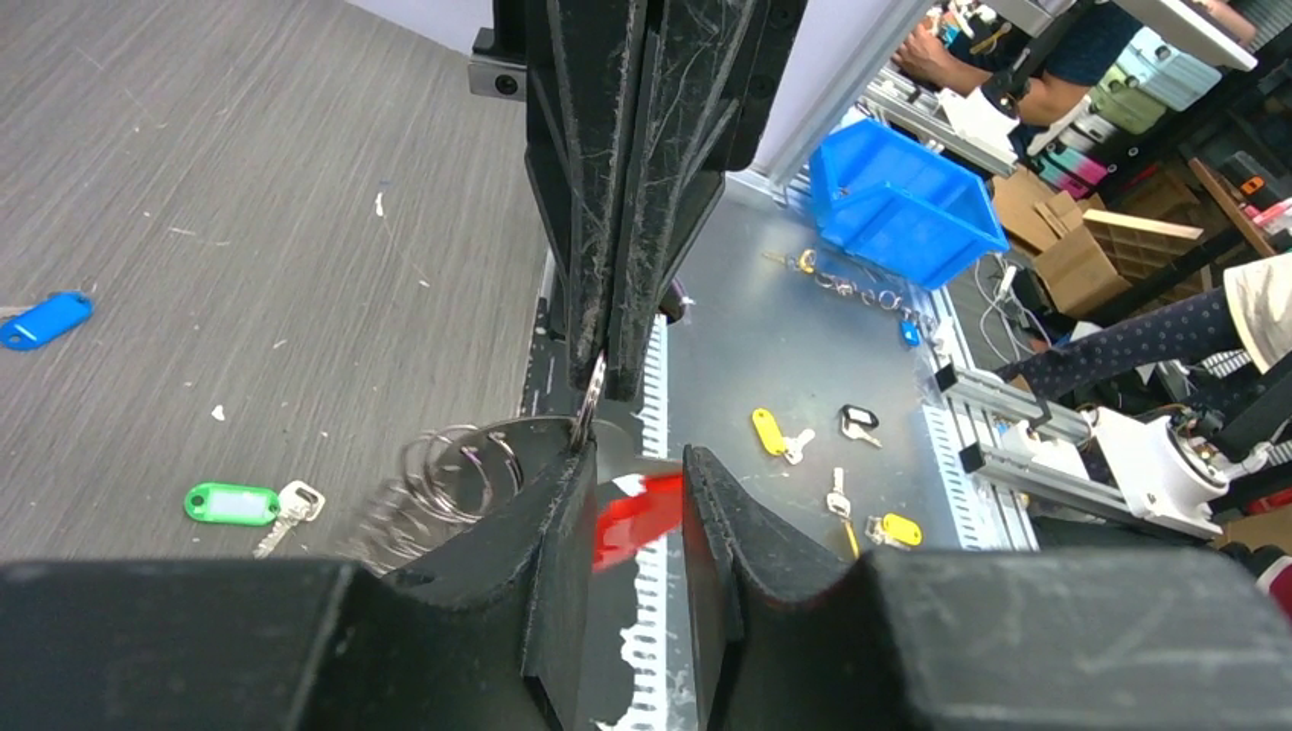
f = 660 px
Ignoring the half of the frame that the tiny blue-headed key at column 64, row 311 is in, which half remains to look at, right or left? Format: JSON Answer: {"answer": "right"}
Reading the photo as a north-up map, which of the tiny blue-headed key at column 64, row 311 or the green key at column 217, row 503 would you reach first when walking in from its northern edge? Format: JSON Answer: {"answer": "the tiny blue-headed key"}
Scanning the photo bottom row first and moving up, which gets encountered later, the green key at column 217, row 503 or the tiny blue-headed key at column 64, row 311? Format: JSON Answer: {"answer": "the tiny blue-headed key"}
